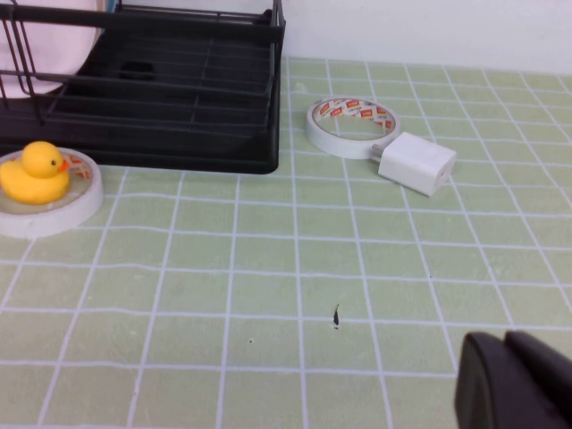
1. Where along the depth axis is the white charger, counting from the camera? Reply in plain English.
I'd estimate 47.2 cm.
